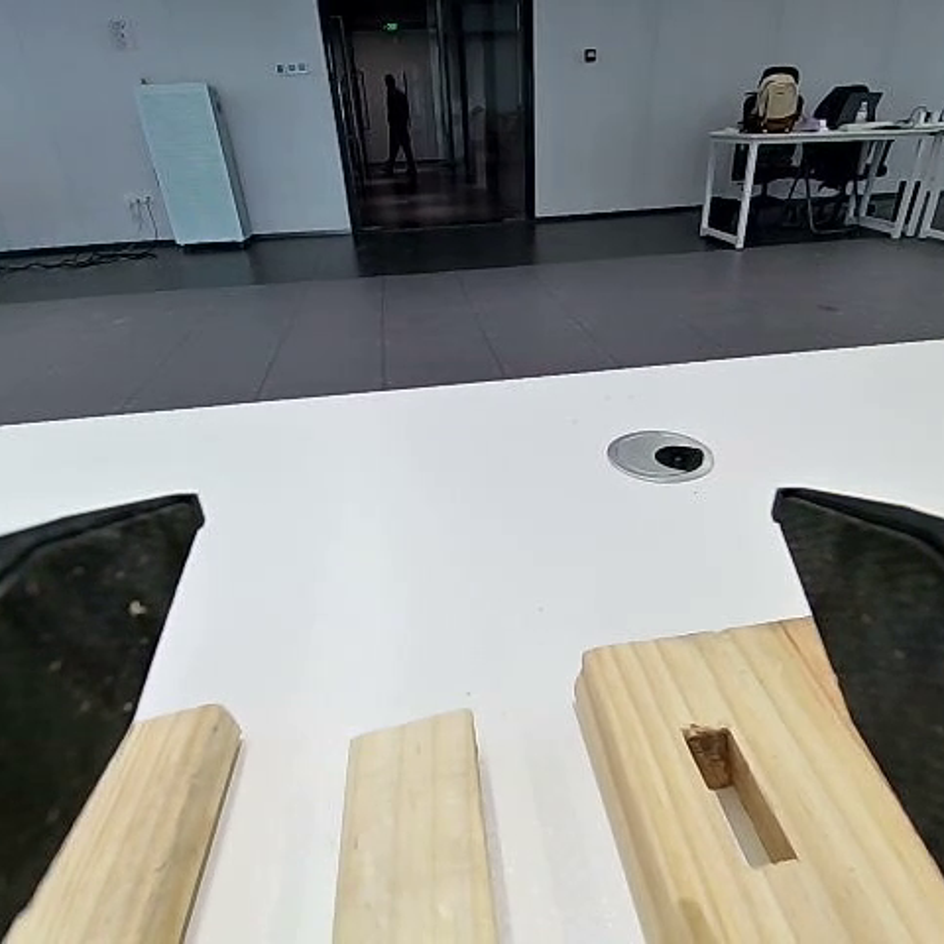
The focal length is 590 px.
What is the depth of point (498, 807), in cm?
17.9
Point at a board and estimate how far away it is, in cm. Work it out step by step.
Pixel: (412, 884)
Edge pixels: (343, 826), (482, 826)
Span in the image = 482 - 343 = 139 px
Real span: about 3.7 cm
Depth = focal length * real span / span in the image = 590 * 3.7 / 139 = 15.7 cm
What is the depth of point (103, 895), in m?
0.140
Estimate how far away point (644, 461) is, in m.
0.370
